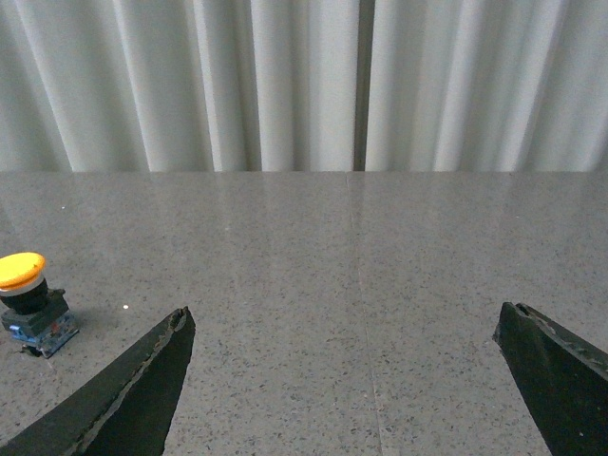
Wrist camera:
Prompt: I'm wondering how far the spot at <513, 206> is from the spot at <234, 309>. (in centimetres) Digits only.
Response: 41.8

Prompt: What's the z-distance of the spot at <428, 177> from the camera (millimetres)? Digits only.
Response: 633

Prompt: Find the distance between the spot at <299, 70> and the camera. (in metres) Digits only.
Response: 0.602

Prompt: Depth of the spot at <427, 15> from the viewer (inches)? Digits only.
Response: 22.0

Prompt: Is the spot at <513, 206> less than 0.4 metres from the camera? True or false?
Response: False

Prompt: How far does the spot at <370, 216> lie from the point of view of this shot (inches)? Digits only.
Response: 20.2

